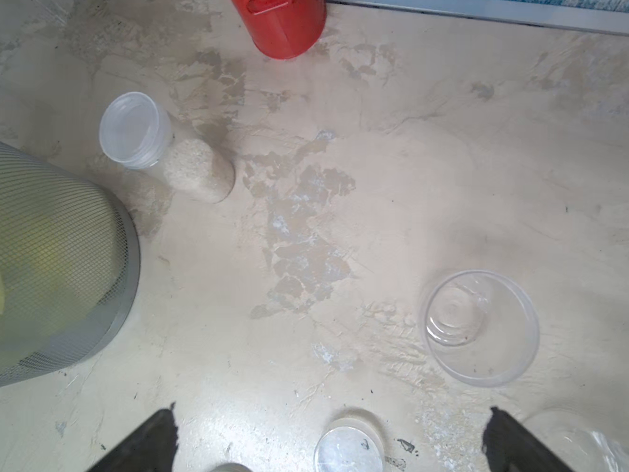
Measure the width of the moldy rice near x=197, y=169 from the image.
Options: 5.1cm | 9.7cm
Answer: 5.1cm
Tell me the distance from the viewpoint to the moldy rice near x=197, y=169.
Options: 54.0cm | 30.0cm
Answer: 30.0cm
